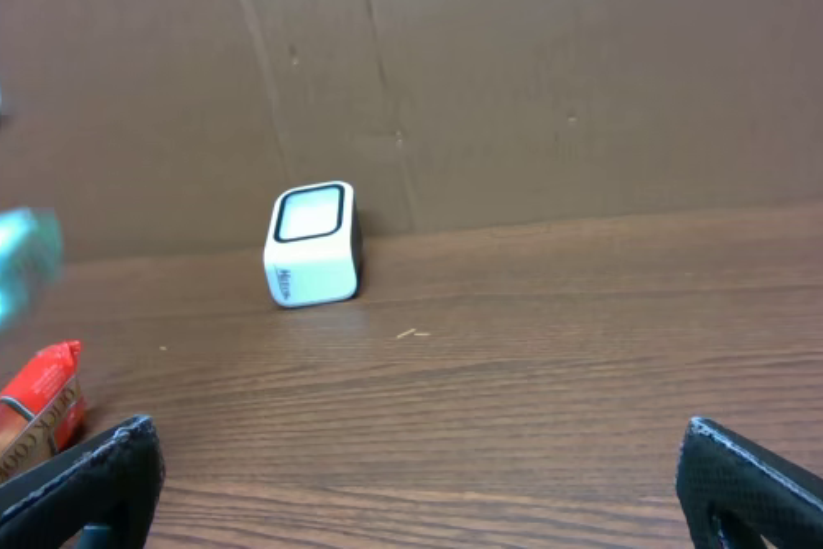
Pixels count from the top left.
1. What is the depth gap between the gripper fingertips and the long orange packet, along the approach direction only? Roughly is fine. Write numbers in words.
One hundred ninety-nine millimetres.
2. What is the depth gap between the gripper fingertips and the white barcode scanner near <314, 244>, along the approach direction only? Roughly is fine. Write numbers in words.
Four hundred six millimetres.
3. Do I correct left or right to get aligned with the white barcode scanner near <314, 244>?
Left.
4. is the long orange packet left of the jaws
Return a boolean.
True
